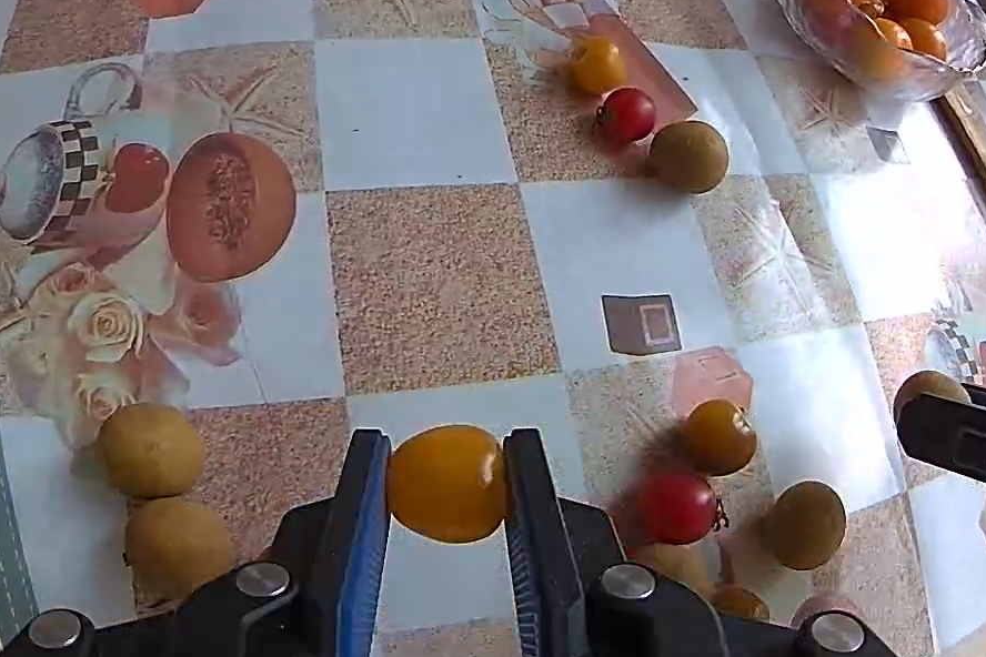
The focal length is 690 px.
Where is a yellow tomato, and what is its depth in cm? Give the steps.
Location: (443, 479)
Endpoints: (446, 425), (446, 542)
Apparent size = 542 - 425 = 117 px
Actual size ~ 2.0 cm
Distance = focal length * actual size / apparent size = 690 * 2.0 / 117 = 11.8 cm
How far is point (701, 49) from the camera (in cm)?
27.3
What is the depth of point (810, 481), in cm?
19.6
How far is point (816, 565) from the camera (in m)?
0.168
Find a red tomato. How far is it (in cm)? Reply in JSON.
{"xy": [677, 505], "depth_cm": 16.9}
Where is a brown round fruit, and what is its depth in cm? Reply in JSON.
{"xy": [807, 521], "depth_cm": 16.9}
